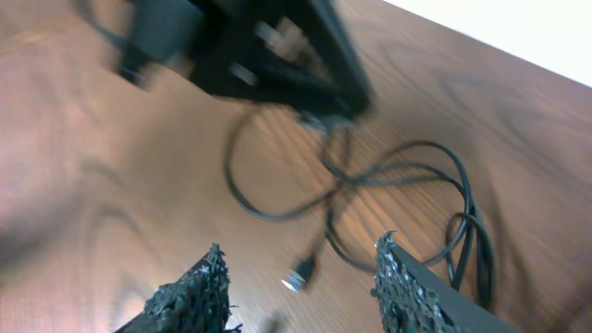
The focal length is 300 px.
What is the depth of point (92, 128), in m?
0.47
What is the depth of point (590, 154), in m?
0.31
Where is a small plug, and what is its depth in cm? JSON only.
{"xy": [299, 277], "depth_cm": 28.8}
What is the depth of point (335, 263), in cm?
29.0
